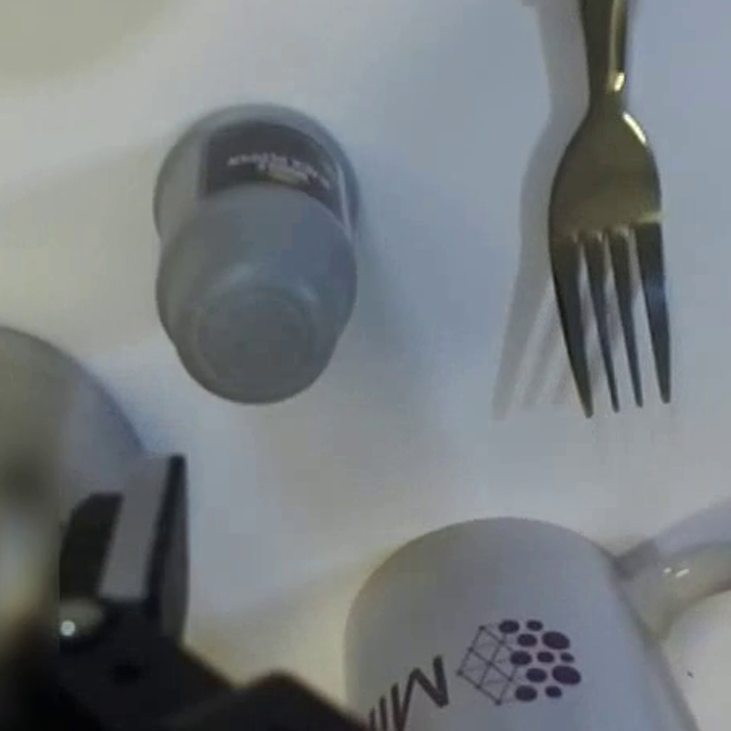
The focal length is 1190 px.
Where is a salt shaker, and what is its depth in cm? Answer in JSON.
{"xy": [256, 245], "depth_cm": 19.6}
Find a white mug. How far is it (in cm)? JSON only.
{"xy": [526, 657], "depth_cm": 23.2}
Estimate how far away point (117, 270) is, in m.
0.264
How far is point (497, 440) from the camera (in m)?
0.281
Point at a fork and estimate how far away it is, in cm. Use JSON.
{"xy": [608, 172], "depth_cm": 24.8}
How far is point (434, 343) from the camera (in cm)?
27.0
